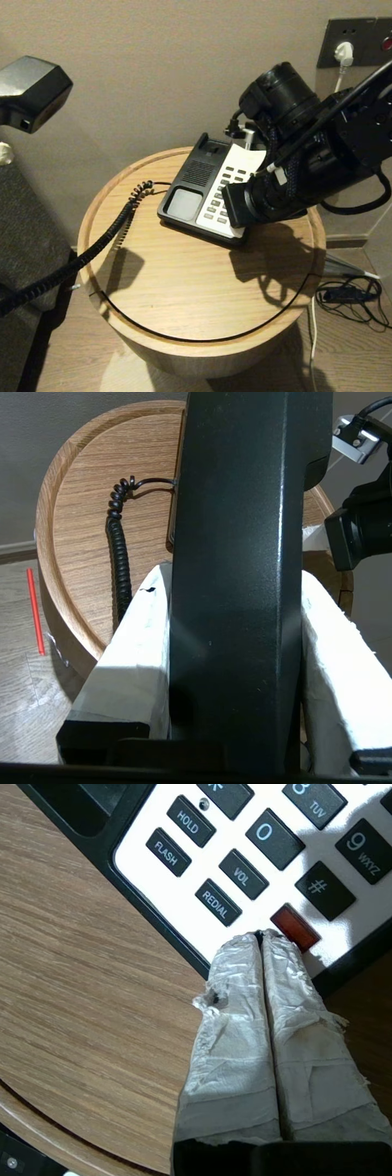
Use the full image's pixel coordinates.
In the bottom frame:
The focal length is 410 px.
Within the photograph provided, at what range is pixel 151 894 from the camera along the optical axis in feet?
0.424

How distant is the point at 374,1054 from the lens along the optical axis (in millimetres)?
148

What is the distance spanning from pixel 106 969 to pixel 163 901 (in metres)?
0.063

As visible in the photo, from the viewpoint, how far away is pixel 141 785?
0.118 meters

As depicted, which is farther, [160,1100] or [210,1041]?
[160,1100]

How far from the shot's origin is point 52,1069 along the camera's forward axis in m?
0.214

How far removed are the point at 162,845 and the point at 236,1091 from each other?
0.077 metres

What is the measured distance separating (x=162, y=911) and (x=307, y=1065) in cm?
7.1

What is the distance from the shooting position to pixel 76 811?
135 millimetres

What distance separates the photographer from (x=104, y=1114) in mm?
211

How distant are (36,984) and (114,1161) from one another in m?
0.101

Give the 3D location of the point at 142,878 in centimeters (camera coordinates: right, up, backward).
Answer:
(-1.7, 3.2, -12.9)

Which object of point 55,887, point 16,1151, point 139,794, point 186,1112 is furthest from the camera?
point 16,1151

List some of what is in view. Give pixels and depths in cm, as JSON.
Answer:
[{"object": "smooth white faceplate", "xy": [386, 895], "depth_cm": 10.1}]

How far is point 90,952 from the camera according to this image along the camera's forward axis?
0.593 feet

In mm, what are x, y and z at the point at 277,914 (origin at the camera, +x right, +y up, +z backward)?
(23, 19, -114)

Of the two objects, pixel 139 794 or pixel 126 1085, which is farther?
pixel 126 1085

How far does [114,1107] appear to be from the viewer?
0.206m
